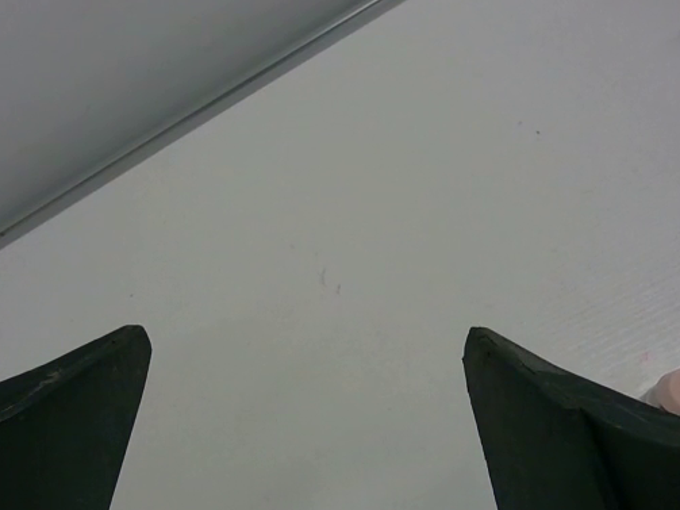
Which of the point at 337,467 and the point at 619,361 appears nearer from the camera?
the point at 619,361

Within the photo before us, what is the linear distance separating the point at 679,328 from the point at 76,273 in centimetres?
46.4

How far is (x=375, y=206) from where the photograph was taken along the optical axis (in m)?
0.40

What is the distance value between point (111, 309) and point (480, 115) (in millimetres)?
335

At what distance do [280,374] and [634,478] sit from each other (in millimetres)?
304

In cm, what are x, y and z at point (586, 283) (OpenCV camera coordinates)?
(14.7, 1.7, 31.9)

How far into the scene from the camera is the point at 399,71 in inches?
17.83

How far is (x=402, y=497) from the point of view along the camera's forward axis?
0.971ft

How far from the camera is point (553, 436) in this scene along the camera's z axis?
9.2 centimetres

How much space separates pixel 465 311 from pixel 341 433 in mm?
109

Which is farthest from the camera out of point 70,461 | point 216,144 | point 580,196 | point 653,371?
point 216,144

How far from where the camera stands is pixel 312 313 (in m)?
0.37

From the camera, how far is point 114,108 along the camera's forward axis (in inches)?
21.18

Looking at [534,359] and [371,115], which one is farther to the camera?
[371,115]

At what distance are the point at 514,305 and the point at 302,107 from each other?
25.8 cm

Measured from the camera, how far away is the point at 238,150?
0.47 meters

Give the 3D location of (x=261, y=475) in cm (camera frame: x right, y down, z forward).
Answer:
(-5.0, 14.1, 32.8)

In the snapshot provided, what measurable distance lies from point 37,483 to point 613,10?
0.47 metres

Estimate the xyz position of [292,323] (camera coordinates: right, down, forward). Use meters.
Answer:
(-0.034, 0.049, 0.373)

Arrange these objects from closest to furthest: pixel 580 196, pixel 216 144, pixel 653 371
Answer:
pixel 653 371 → pixel 580 196 → pixel 216 144

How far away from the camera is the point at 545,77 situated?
40.0cm

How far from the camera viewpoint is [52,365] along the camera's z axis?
10.8 centimetres

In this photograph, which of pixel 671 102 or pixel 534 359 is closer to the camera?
pixel 534 359
